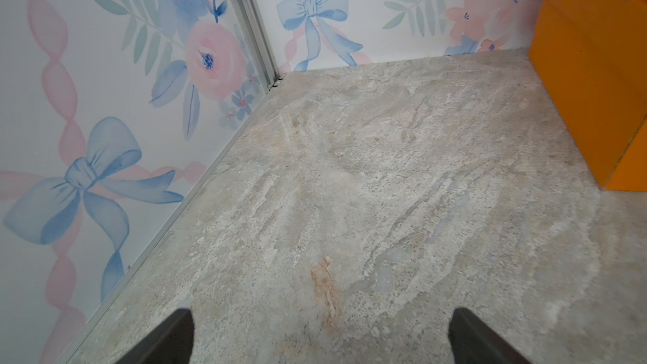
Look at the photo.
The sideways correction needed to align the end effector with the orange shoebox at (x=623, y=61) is 0.22 m to the right.
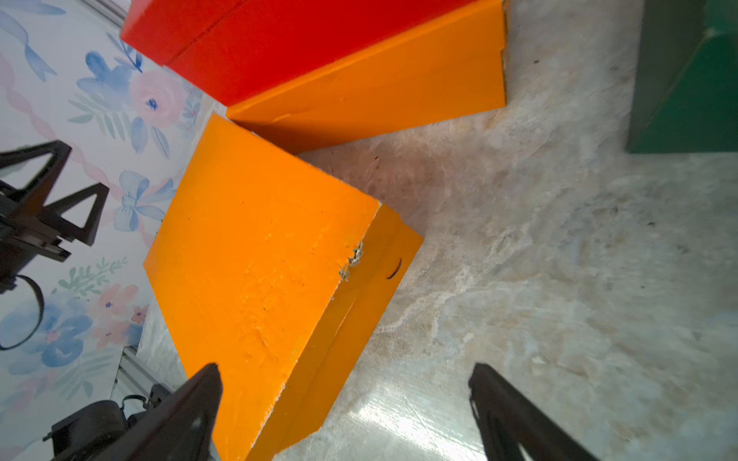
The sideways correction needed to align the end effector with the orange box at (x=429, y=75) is 0.07 m to the right.
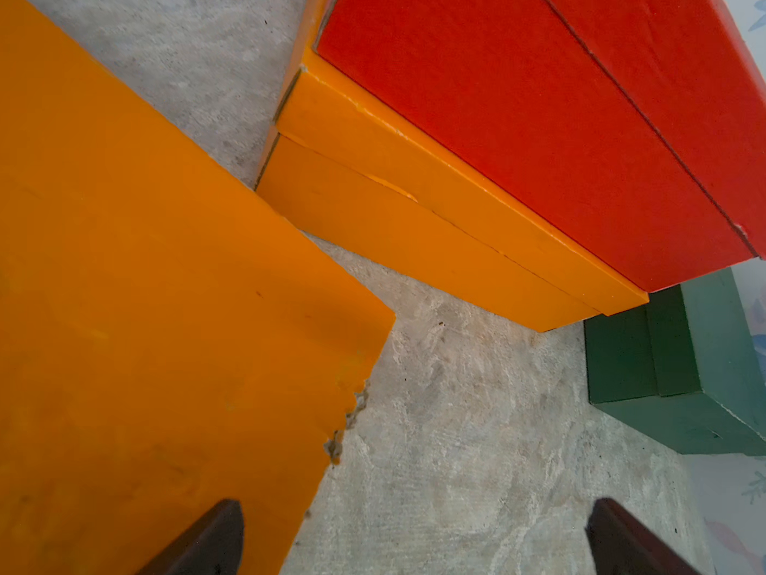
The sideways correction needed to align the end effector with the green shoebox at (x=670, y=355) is 0.27 m to the right.
